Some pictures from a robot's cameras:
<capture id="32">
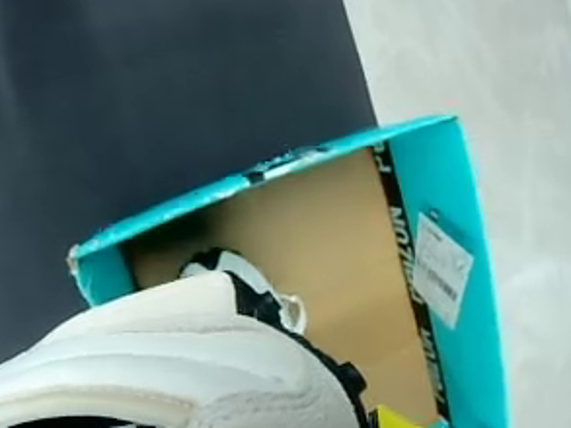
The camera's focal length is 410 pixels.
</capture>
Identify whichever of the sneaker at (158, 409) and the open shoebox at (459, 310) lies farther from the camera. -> The open shoebox.
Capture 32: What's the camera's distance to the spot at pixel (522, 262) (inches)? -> About 59.5 inches.
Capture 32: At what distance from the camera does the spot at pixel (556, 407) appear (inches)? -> About 66.5 inches.
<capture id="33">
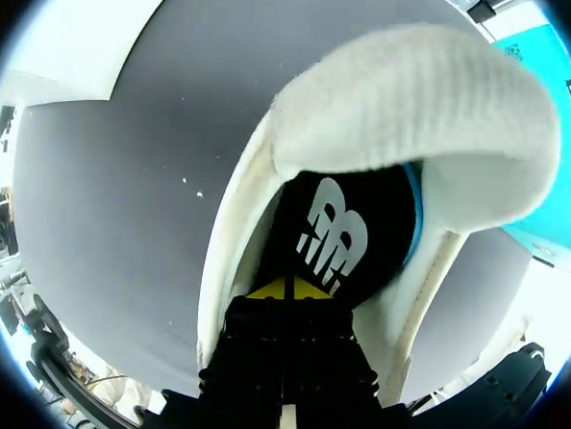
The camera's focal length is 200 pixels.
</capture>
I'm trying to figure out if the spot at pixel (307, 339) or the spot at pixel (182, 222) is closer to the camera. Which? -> The spot at pixel (307, 339).
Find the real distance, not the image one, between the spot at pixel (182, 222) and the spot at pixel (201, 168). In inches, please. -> About 1.6 inches.
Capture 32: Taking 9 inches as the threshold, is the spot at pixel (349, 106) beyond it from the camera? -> Yes.
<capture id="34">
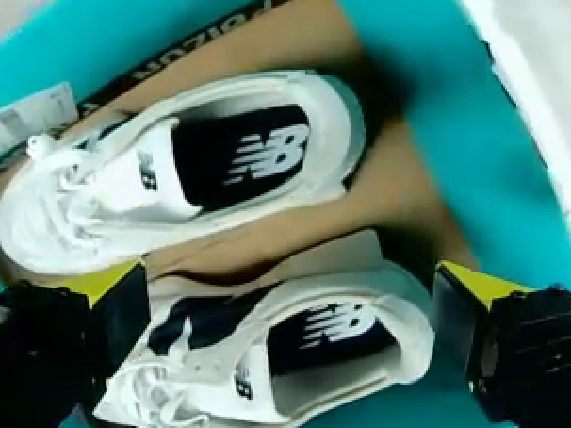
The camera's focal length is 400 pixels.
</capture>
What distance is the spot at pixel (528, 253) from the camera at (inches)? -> About 7.2 inches.
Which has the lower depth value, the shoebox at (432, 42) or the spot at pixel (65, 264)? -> The shoebox at (432, 42).
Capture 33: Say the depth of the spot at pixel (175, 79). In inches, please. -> About 4.3 inches.
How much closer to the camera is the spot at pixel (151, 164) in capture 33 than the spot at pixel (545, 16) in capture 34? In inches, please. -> 31.9 inches.
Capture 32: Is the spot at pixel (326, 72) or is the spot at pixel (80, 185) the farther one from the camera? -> The spot at pixel (326, 72).
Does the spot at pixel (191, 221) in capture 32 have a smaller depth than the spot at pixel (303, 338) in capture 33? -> No.
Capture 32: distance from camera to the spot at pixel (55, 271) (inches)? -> About 14.1 inches.
